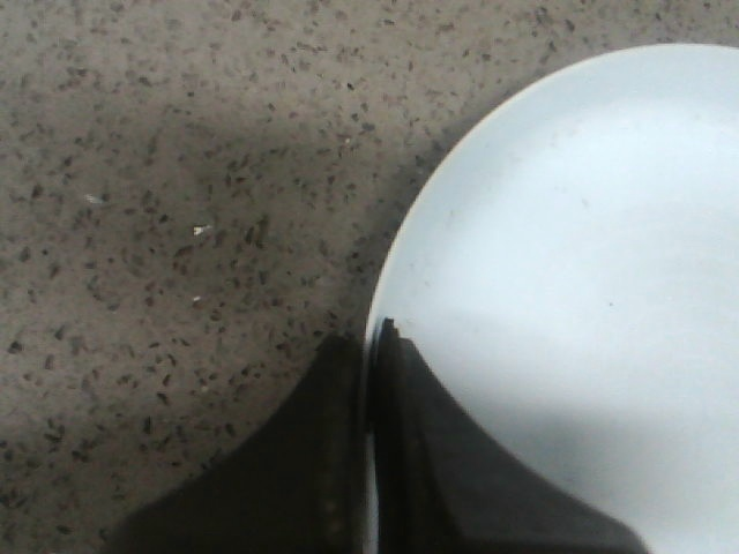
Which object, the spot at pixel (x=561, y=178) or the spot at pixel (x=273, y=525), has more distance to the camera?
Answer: spot at pixel (x=561, y=178)
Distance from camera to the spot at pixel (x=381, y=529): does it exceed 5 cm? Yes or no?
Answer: Yes
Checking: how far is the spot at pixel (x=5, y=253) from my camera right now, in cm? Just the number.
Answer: 12.8
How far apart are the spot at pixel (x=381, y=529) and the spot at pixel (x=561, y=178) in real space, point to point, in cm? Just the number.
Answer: 10.3
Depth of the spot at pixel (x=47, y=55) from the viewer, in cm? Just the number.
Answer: 13.9
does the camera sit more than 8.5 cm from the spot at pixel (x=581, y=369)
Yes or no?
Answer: Yes
